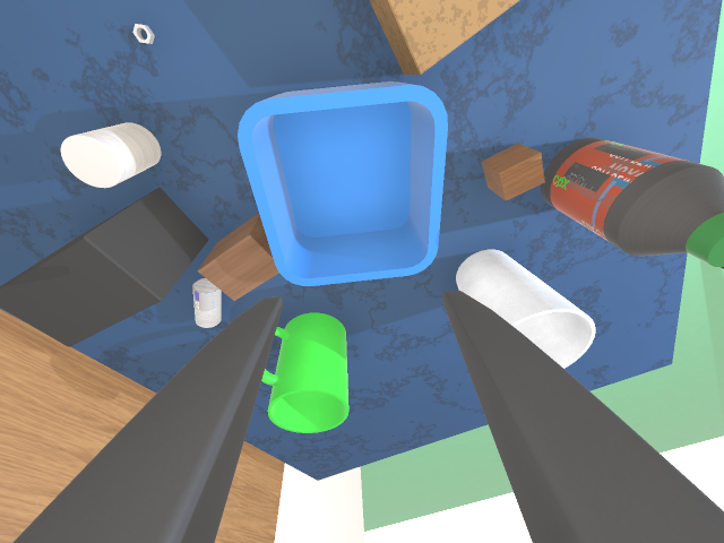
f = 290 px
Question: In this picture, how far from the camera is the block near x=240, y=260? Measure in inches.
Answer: 9.5 in

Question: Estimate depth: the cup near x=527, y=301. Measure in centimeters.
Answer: 22.9 cm

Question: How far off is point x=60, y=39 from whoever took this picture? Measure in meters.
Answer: 0.192 m

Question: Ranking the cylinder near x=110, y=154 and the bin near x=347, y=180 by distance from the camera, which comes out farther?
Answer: the bin

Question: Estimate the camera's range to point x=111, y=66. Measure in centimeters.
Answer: 20.2 cm

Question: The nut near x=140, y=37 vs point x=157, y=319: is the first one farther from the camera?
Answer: no

